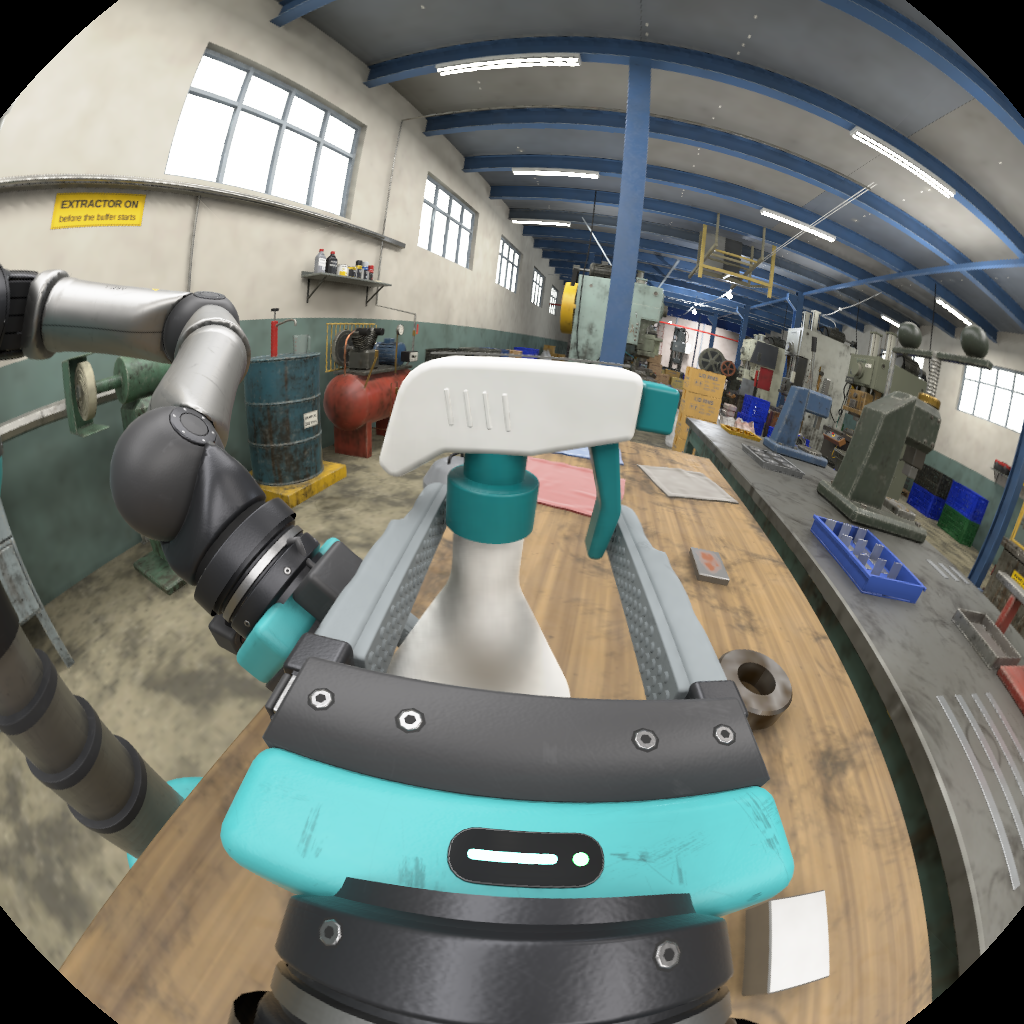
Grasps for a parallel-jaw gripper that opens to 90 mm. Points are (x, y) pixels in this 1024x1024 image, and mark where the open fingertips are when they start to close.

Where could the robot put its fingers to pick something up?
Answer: [[683, 563], [729, 572]]

